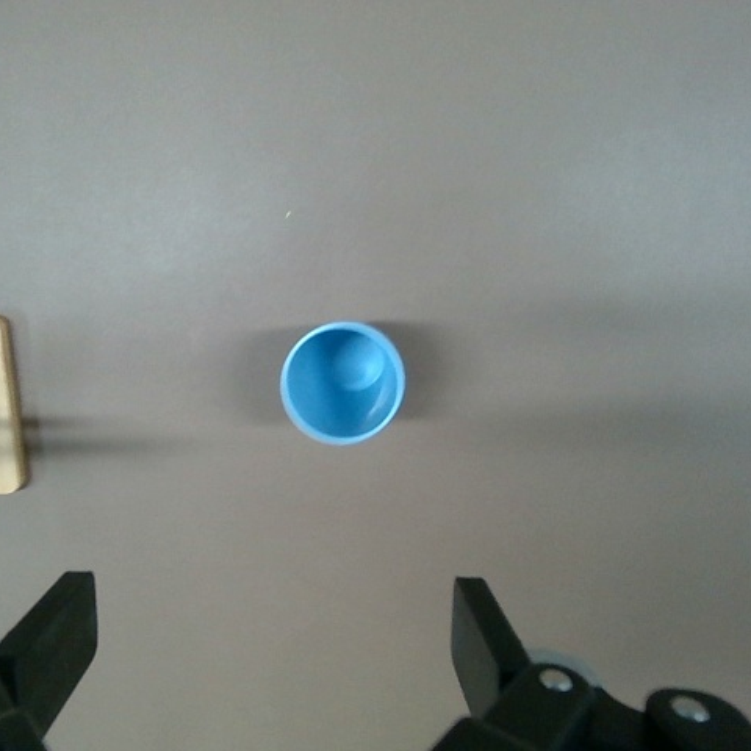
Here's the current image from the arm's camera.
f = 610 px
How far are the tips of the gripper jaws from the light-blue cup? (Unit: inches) 13.2
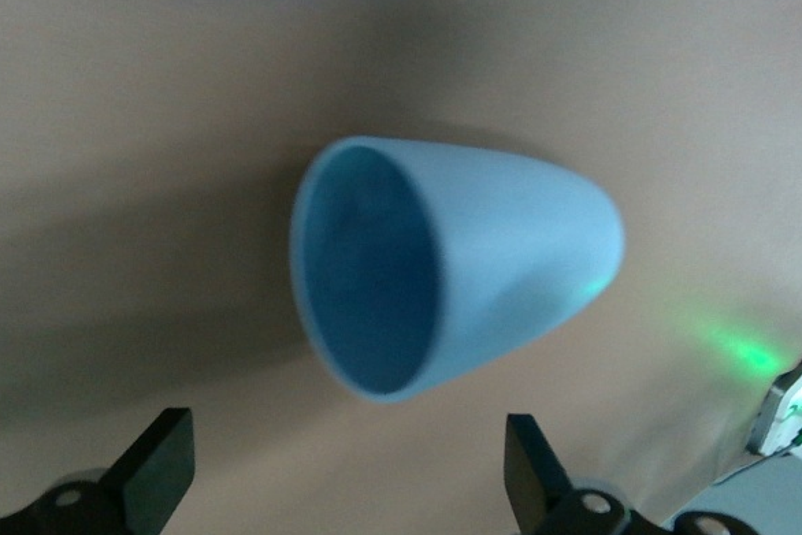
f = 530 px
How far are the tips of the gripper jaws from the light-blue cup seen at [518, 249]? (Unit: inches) 3.1
